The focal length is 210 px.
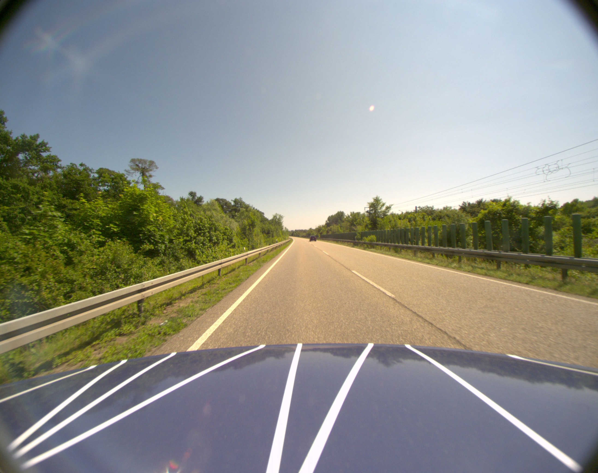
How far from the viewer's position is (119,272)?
6.41 m

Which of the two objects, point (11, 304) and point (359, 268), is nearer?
point (11, 304)

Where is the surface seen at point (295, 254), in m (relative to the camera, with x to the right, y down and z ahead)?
(-0.42, 1.42, 18.60)

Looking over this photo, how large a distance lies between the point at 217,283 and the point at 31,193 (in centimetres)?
2717

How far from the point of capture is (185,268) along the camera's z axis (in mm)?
11075

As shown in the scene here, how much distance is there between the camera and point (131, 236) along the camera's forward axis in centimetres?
852

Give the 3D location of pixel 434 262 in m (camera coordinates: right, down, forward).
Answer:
(6.88, 1.22, 10.80)

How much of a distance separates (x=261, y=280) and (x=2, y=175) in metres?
30.8

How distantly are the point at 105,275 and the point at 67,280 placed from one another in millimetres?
779

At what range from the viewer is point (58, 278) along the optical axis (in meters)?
5.28

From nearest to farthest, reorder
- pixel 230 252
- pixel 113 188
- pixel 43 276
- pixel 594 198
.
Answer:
pixel 43 276 < pixel 230 252 < pixel 113 188 < pixel 594 198

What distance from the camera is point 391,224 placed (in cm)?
2735

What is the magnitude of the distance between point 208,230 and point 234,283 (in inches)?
314

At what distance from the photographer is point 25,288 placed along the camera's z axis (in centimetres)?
468

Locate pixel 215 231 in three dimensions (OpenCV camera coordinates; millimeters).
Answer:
(-6133, -493, 15138)

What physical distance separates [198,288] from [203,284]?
52 cm

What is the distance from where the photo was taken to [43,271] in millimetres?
5491

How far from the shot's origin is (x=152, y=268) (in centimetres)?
735

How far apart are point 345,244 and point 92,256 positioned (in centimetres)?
2969

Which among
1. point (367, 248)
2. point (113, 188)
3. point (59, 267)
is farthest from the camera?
point (113, 188)

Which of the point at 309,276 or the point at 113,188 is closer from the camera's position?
the point at 309,276

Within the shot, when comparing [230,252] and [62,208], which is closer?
[230,252]

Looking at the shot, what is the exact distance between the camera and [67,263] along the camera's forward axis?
6323 millimetres
